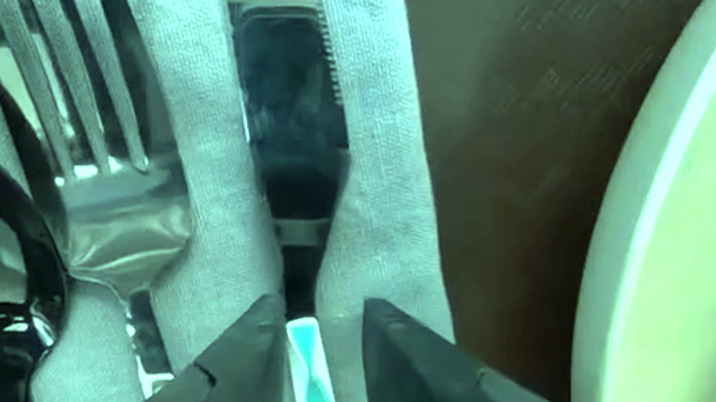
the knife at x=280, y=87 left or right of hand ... Left.
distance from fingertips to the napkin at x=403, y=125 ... 0.042 m.
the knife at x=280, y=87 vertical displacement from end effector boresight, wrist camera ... 0.046 m up.
